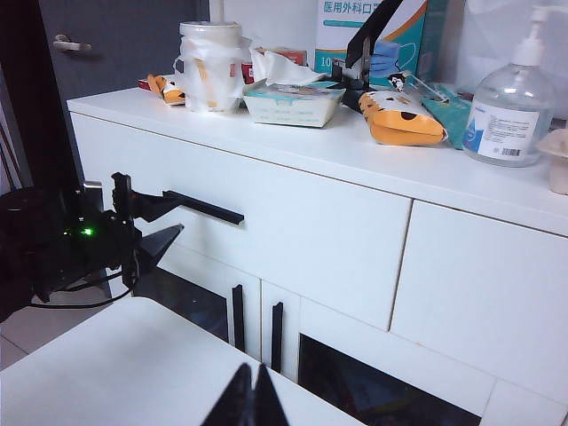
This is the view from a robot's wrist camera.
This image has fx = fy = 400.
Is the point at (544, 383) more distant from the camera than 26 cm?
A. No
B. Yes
B. Yes

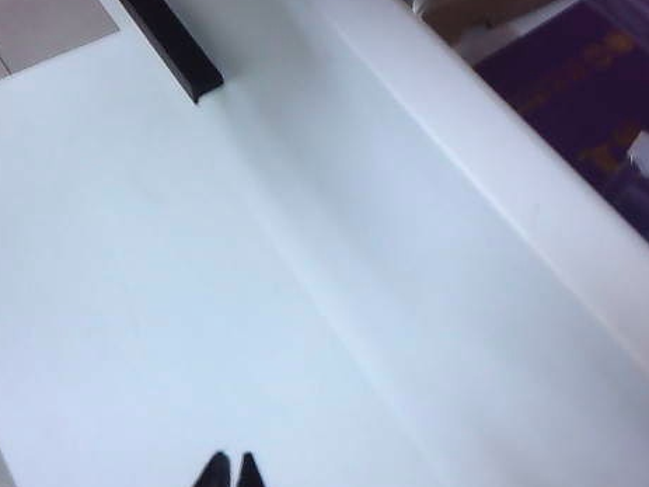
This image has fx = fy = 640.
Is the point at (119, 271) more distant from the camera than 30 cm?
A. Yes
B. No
A. Yes

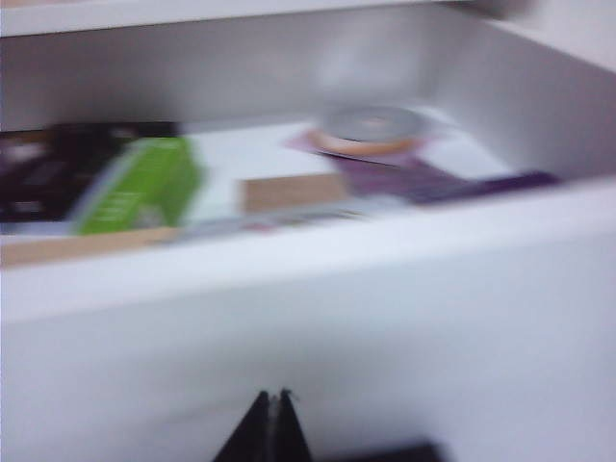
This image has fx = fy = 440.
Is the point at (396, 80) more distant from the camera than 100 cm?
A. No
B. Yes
A. No

